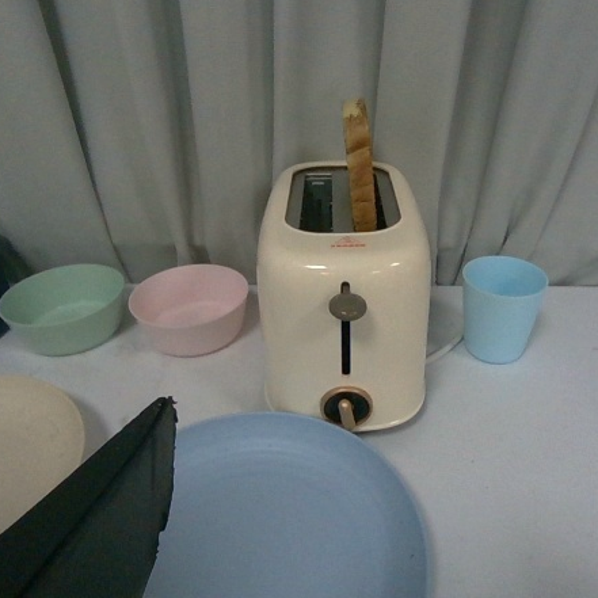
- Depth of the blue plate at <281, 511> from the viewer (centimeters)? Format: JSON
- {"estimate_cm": 36.8}
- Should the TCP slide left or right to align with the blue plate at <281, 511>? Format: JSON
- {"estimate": "left"}
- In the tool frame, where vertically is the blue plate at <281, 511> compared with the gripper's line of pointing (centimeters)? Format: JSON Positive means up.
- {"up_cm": -25.3}
